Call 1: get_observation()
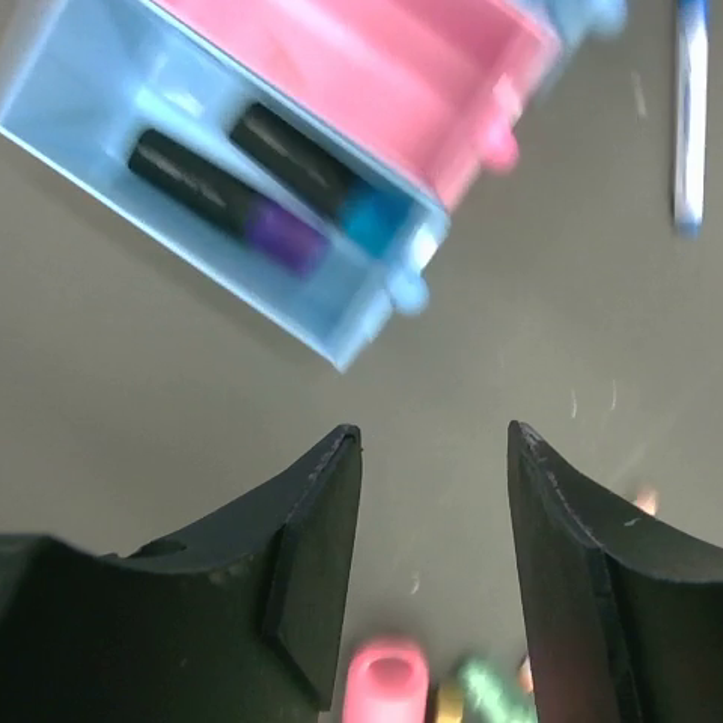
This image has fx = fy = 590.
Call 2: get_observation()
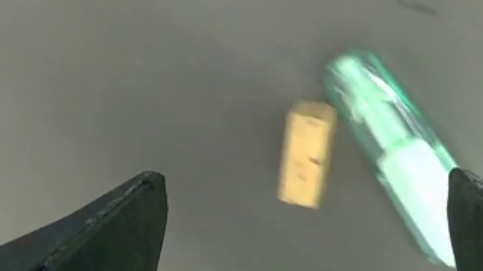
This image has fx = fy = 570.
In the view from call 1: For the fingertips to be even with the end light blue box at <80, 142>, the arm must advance 171mm.
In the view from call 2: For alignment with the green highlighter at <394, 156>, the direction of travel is right.
